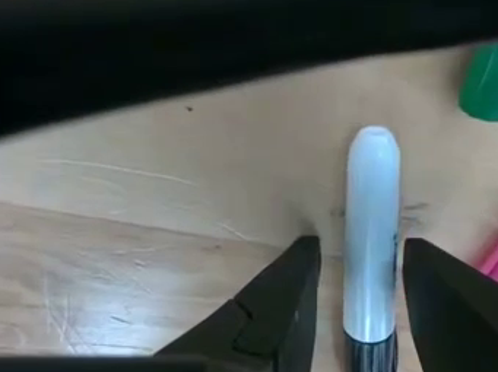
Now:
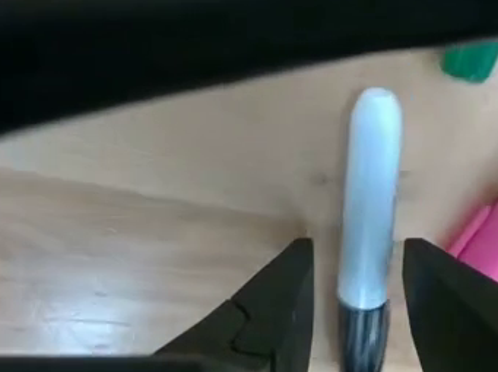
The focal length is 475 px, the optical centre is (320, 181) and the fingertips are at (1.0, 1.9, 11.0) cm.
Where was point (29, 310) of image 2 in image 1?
[57, 334]
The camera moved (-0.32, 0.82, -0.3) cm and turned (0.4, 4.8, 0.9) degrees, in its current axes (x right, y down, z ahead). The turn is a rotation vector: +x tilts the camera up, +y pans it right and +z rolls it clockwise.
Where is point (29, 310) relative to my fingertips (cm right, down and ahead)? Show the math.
Match in image 1: (57, 334)
Lens distortion: small
Corrected for the turn = (57, 334) rotated by (-0.4, -4.8, -0.9) degrees = (4, 350)
Disparity in y = 350 - 310 = 40 px
Pixels from centre = 350 - 181 = 169 px
Depth = (focal length * move down - pixels from centre * move ahead) / disparity = (475 * 0.82 - 169 * (-0.3)) / 40 = (389.5 - (-50.7)) / 40 = 440.2 / 40 = 11.0 cm
Right of the camera = (x - centre x) * depth / focal length = (29 - 320) * 11.0 / 475 = -6.7 cm
Down from the camera = (y - centre y) * depth / focal length = (310 - 181) * 11.0 / 475 = 3.0 cm
From the fingertips = (right, down, depth) - fingertips = (-6.7, 3.0, 11.0) - (1.0, 1.9, 11.0) = (-7.7, 1.1, 0.0) cm
Would closing now pinch that exact spot? no
